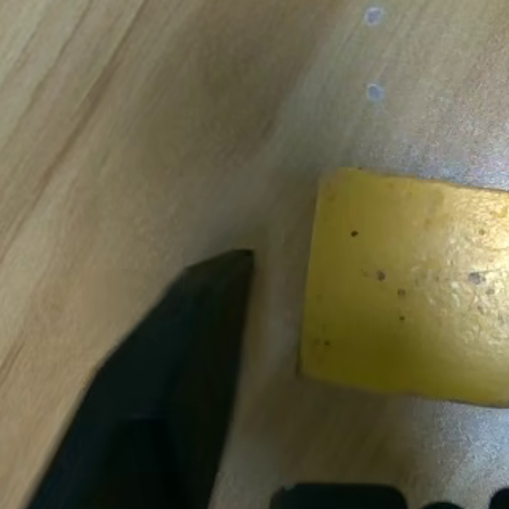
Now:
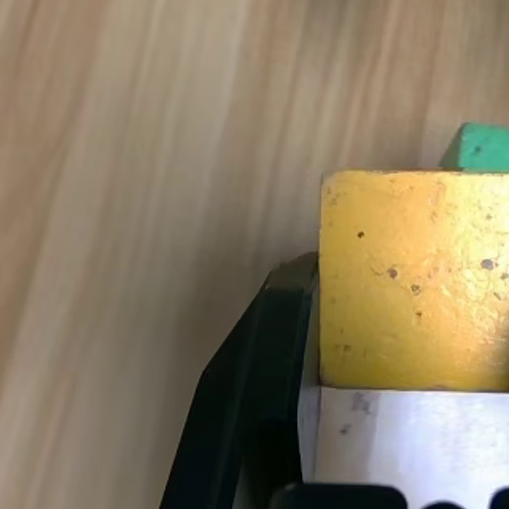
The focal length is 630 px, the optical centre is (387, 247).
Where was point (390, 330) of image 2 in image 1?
moved
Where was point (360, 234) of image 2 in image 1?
moved
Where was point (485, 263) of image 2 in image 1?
moved
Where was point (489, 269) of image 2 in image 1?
moved
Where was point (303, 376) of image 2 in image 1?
on the gripper
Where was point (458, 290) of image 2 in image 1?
moved
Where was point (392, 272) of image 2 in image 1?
moved
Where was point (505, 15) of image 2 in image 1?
out of view
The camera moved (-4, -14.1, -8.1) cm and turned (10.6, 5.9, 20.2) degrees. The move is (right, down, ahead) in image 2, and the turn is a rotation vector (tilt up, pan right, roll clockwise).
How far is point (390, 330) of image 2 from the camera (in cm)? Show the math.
Match in image 1: it moved, so can't triangulate
Depth by eye ≈ 10.8 cm
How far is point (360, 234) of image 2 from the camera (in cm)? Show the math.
Match in image 1: it moved, so can't triangulate
Depth by eye ≈ 10.9 cm
